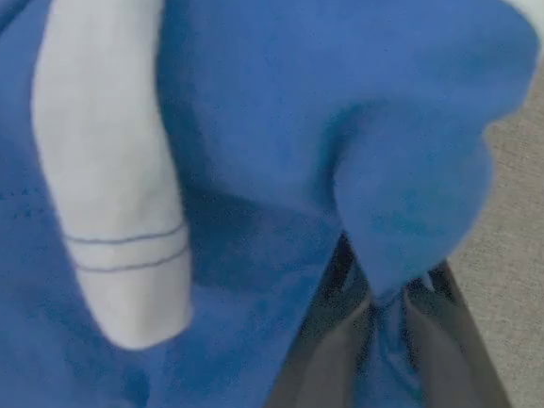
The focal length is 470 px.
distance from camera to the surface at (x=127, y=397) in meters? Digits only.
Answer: 0.134
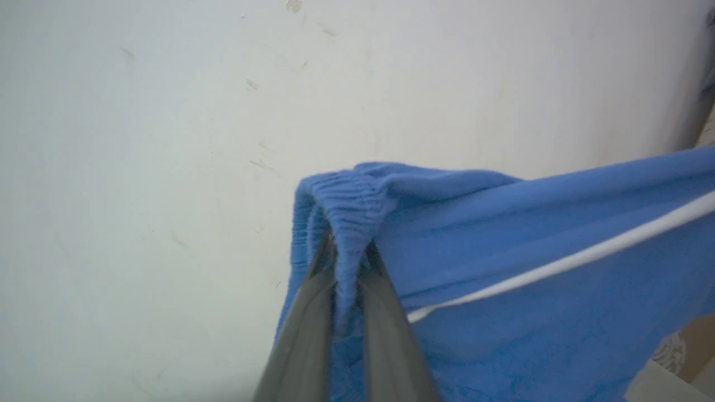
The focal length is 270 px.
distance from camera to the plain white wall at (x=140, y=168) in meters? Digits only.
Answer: 0.314
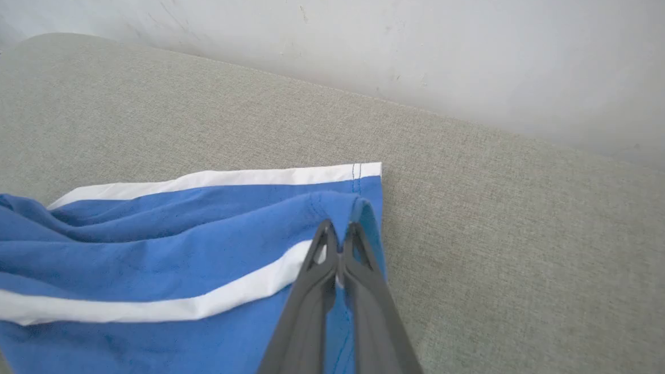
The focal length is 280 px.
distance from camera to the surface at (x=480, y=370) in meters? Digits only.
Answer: 0.122
